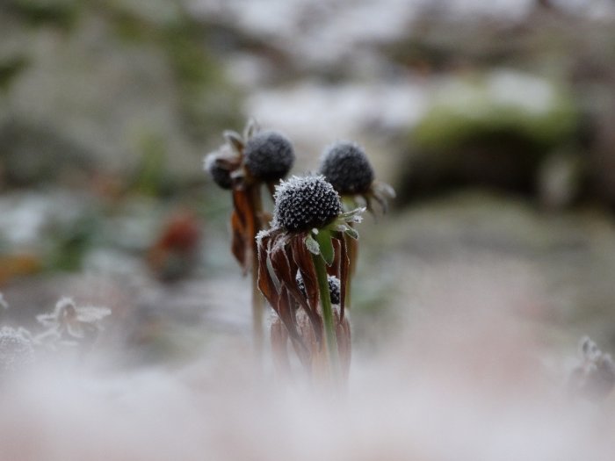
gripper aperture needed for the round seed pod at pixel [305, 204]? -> 0.6 inches.
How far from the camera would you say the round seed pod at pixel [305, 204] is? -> 10.8 inches.
